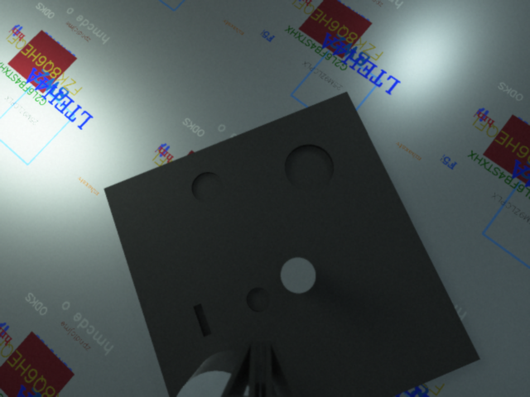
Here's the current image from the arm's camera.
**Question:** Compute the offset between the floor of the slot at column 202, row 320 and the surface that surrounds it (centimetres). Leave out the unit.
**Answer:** 0.5

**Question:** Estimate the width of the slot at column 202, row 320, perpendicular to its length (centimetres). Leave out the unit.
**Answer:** 0.6

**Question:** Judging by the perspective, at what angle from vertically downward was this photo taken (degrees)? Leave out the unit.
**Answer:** 11

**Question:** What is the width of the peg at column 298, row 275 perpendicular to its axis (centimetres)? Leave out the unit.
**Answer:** 1.8

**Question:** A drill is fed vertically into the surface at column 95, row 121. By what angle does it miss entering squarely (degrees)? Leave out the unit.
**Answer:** 0

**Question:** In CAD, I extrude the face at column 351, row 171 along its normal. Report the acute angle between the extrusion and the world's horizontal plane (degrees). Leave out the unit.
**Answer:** 90

